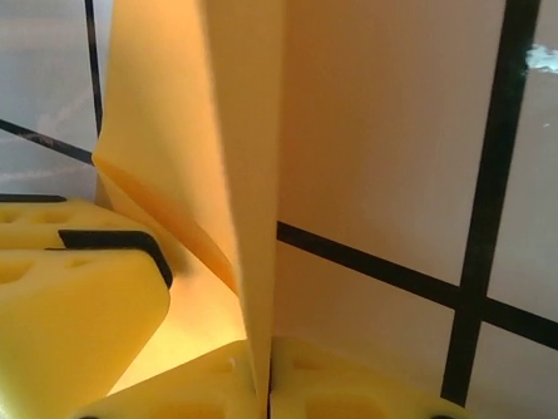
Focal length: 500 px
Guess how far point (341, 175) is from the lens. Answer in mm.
83 millimetres.
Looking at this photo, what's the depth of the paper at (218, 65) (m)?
0.091 metres.
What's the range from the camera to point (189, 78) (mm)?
96 millimetres.
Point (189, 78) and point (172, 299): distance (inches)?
2.2 inches.
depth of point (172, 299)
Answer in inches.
4.9 inches.
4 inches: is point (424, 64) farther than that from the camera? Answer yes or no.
No.
